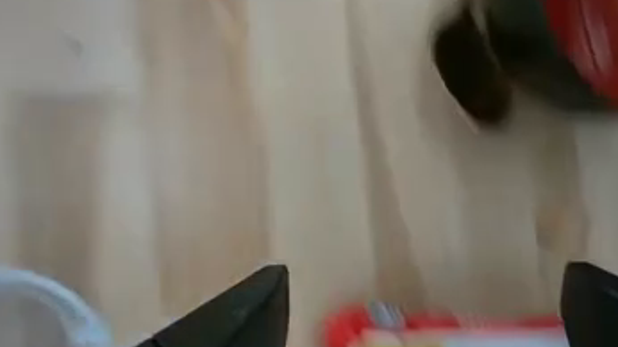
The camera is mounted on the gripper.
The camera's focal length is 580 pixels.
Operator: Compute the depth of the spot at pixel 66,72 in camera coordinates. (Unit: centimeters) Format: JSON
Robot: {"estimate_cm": 21.3}
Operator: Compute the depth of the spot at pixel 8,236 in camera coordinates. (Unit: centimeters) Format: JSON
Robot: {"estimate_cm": 20.2}
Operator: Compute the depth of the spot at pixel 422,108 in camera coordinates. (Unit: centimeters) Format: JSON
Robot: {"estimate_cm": 26.0}
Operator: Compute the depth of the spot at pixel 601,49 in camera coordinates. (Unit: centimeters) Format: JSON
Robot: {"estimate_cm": 25.2}
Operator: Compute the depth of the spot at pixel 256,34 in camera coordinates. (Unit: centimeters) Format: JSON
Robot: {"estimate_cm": 23.7}
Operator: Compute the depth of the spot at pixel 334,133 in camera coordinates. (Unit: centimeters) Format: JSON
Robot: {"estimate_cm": 24.4}
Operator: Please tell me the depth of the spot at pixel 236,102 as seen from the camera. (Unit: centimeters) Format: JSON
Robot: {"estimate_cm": 23.2}
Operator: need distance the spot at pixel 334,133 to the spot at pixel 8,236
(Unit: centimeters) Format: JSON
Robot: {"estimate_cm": 12.4}
